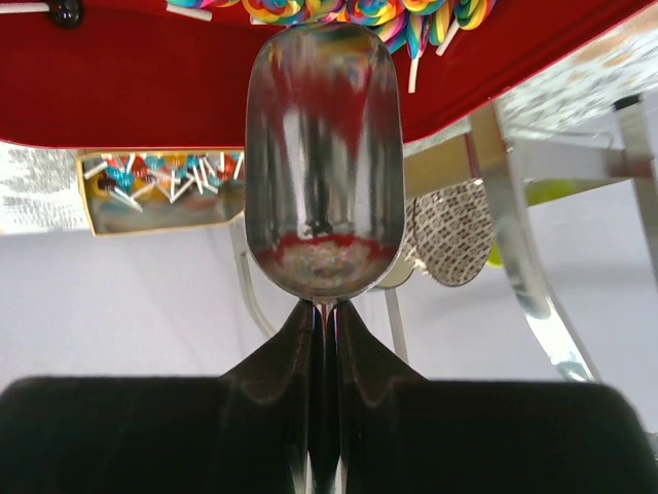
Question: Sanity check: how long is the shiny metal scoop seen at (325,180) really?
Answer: 0.081 m.

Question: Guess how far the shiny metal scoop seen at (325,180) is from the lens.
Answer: 0.121 m.

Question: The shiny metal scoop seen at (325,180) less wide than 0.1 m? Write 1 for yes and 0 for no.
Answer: 1

